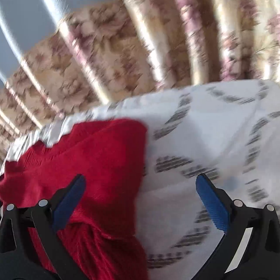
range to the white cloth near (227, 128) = 159 mm.
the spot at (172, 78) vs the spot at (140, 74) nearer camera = The spot at (172, 78).
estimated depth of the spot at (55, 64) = 362 mm.
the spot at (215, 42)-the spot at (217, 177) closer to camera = The spot at (217, 177).
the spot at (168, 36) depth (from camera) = 318 mm.
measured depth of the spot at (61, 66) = 383 mm.
